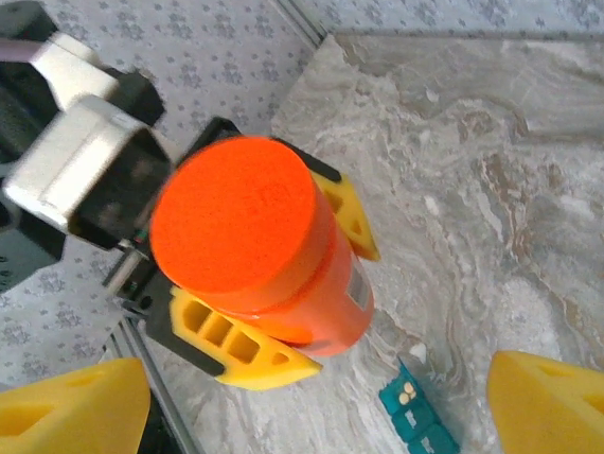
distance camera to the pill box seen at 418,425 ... 39 centimeters
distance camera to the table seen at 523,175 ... 45 centimeters
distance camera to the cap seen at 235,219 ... 11 centimeters
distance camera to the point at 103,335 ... 88 centimeters
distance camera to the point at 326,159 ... 68 centimeters
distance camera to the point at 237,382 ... 16 centimeters
